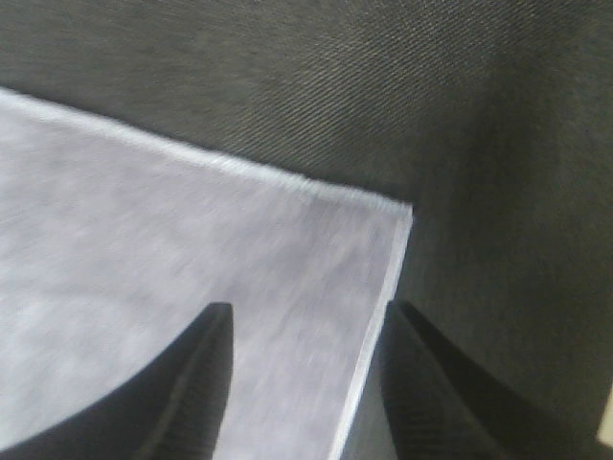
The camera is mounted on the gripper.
Can you tell if the point at (x=440, y=206) is more than 40 cm away from the camera? Reply YES or NO. NO
For this image, determine the depth of the point at (x=332, y=27). Answer in cm. 19.8 cm
Under 10 cm from the camera, the point at (x=126, y=284)? Reply YES or NO. NO
